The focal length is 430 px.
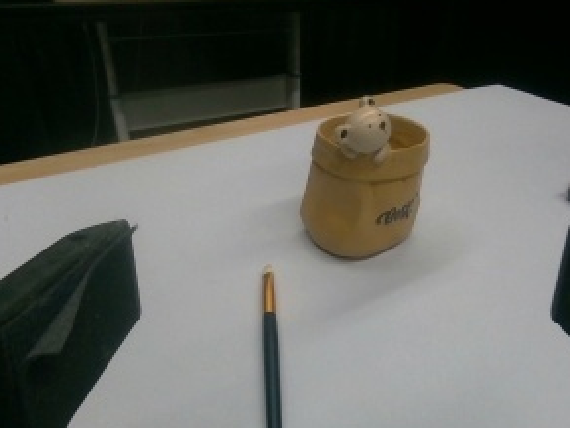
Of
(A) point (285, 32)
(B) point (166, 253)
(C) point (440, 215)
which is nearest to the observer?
(B) point (166, 253)

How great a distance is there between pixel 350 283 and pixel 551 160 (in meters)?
0.297

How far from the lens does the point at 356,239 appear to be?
0.905 feet

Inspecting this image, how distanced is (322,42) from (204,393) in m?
2.213

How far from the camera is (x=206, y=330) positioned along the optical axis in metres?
0.237

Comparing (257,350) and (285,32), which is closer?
(257,350)

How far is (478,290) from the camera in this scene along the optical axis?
0.261 m

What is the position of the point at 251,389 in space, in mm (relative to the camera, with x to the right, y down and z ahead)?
(-16, 84, 205)

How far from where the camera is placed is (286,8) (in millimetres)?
1214

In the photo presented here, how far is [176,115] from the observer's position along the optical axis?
176.2 cm

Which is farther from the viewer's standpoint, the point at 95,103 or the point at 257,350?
the point at 95,103

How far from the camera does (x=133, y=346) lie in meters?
0.227

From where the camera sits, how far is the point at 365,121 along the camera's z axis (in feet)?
0.774

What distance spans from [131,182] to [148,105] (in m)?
1.419

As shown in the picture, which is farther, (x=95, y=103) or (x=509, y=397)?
(x=95, y=103)

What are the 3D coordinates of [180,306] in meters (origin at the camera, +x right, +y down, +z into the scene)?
(-0.061, 0.054, 0.253)

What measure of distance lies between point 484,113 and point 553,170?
6.61 inches

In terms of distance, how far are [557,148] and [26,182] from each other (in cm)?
52.8

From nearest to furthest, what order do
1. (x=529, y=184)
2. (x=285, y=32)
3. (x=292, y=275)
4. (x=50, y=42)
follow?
(x=292, y=275) → (x=529, y=184) → (x=50, y=42) → (x=285, y=32)

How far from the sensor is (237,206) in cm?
35.1

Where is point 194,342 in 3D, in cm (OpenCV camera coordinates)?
(-4.8, 6.8, 23.0)

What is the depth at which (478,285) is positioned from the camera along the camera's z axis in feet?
0.873

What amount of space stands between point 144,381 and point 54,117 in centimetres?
162.0
